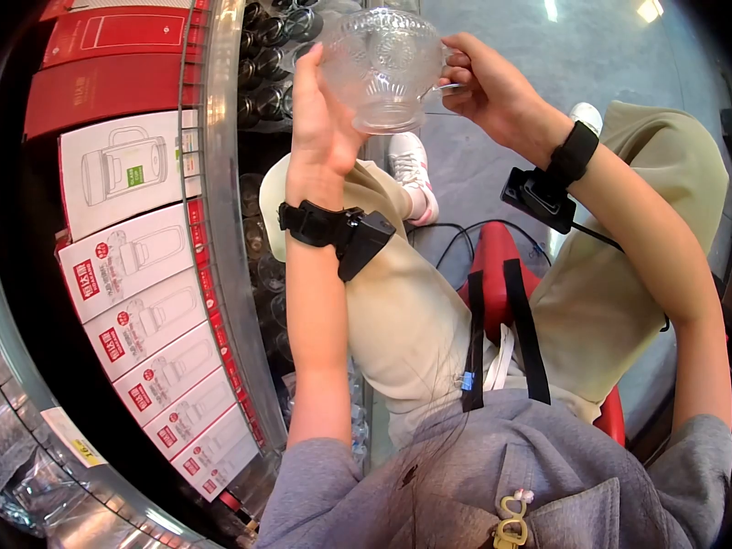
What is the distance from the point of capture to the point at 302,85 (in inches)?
6.82

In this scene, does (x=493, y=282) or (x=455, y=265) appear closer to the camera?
(x=493, y=282)

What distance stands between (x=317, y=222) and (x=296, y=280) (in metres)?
0.065

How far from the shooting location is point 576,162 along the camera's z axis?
153mm

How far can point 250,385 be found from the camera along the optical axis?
431 mm

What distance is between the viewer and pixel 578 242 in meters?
0.267

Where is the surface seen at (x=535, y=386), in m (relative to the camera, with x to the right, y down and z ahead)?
(0.226, 0.145, 0.302)

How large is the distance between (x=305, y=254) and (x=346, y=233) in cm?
4.2

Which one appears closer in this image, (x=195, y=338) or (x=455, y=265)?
(x=195, y=338)

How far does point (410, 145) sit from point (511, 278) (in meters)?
0.429

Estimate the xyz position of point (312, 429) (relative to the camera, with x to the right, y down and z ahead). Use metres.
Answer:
(-0.052, 0.150, 0.240)

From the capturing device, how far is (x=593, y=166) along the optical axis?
0.472ft

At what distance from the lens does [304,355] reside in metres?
0.288

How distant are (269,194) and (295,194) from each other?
96 millimetres

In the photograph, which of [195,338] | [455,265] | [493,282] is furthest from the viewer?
[455,265]

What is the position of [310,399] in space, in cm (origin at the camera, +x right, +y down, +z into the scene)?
(-5.8, 13.0, 26.9)

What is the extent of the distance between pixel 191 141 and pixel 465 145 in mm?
640

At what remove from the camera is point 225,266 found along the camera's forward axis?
1.134 feet

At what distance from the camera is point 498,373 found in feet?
1.094

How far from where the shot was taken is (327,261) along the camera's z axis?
9.98 inches

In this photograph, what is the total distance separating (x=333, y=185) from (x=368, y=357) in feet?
0.741

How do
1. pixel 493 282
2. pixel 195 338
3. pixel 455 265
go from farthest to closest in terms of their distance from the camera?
1. pixel 455 265
2. pixel 493 282
3. pixel 195 338
